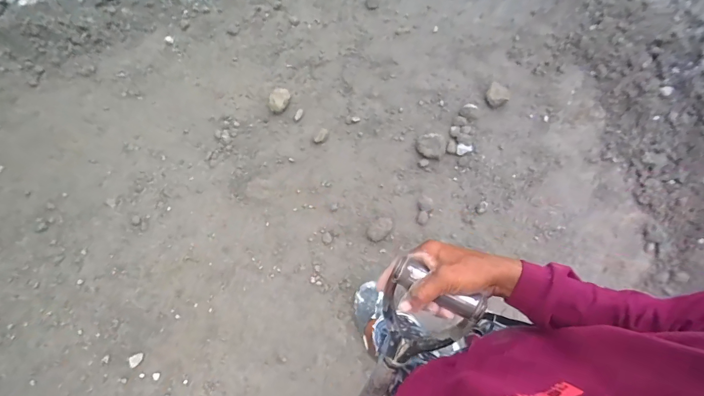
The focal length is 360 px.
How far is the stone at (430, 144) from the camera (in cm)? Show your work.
Endpoints: (414, 146), (446, 146)
Physical span: about 13.3 cm
Span in pixels = 446 - 414 = 32 px
Distance from the camera = focal length * physical span / span in pixels = 360 * 13.3 / 32 = 149.6 cm
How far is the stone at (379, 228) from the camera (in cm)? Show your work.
Endpoints: (369, 240), (392, 218)
Physical span: about 12.2 cm
Span in pixels = sqrt((392 - 369)^2 + (240 - 218)^2) = 32 px
Distance from the camera = focal length * physical span / span in pixels = 360 * 12.2 / 32 = 137.2 cm
